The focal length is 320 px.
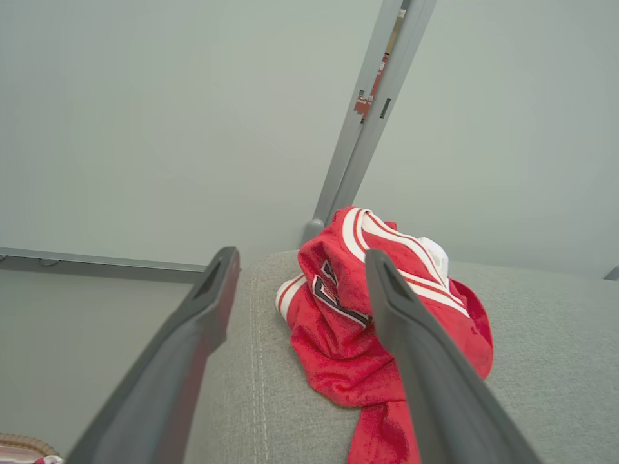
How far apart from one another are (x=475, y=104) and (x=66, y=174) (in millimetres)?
743

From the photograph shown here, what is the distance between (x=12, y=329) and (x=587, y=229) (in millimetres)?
1315

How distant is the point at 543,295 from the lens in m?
0.41

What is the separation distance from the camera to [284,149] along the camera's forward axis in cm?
57.5

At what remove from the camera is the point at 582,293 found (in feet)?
1.45

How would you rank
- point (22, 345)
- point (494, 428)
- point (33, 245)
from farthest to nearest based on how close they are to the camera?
point (33, 245) → point (22, 345) → point (494, 428)

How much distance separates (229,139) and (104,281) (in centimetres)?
43.5

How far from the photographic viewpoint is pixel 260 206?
63.3 centimetres

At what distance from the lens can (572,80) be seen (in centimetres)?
59.1

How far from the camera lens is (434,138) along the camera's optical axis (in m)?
0.61

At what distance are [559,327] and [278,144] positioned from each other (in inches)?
18.60

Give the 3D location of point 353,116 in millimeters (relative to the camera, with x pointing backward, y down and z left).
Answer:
(-567, -205, -77)

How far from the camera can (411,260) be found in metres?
0.27

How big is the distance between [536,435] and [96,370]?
613 mm

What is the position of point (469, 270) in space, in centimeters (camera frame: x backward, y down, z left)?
(-44.5, 5.4, -21.8)

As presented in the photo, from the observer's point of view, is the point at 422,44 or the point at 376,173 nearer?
the point at 422,44

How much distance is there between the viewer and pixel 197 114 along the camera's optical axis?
0.51 m

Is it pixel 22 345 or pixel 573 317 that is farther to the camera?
pixel 22 345

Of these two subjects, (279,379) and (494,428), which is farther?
(279,379)

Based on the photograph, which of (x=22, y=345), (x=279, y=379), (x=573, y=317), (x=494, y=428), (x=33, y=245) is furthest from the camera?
(x=33, y=245)

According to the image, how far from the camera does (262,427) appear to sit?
8.96 inches

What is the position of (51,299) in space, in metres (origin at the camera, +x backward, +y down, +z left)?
(-0.598, 0.137, 0.523)

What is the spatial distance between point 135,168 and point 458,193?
2.137 ft
